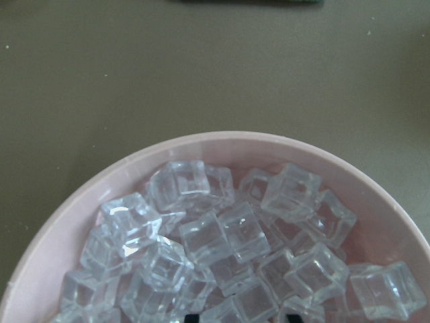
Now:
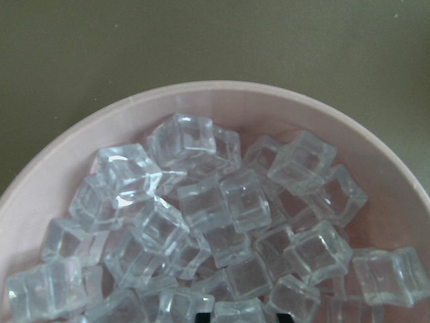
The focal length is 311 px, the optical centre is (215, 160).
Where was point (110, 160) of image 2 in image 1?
[112, 213]
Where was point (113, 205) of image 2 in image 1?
[120, 254]
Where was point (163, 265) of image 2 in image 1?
[173, 300]
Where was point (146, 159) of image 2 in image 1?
[146, 206]
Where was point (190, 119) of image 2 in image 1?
[183, 164]
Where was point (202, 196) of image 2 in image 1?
[202, 232]
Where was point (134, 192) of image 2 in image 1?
[138, 239]
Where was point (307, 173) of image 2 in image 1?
[296, 204]
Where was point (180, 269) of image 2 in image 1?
[190, 301]
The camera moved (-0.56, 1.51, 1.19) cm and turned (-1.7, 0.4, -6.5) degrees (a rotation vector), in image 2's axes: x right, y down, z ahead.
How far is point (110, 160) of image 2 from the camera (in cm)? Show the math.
In image 1: (112, 213)
Lens distortion: small
Without the rotation = (112, 213) rotated by (1.7, -0.4, 6.5) degrees = (105, 192)
Shift in y = 192 - 160 = 32 px
Pixels from centre = 192 - 160 = 32 px
Depth = (focal length * move down - pixels from centre * move ahead) / shift = (311 * 1.51 - 32 * 1.19) / 32 = (469.61 - 38.08) / 32 = 431.53 / 32 = 13.5 cm
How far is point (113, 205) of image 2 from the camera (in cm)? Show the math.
In image 1: (120, 254)
Lens distortion: small
Without the rotation = (120, 254) rotated by (1.7, -0.4, 6.5) degrees = (109, 233)
Shift in y = 233 - 205 = 28 px
Pixels from centre = 233 - 160 = 73 px
Depth = (focal length * move down - pixels from centre * move ahead) / shift = (311 * 1.51 - 73 * 1.19) / 28 = (469.61 - 86.87) / 28 = 382.74 / 28 = 13.7 cm
